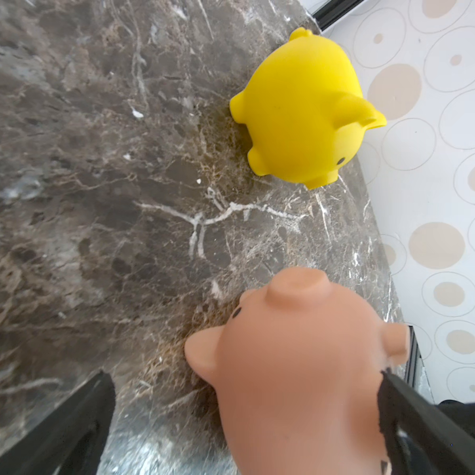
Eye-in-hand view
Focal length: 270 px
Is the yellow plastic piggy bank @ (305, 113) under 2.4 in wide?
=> no
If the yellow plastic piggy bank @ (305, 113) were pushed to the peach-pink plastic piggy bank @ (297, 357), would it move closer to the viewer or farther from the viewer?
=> closer
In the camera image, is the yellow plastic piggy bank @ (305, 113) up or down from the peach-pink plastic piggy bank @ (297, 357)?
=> up
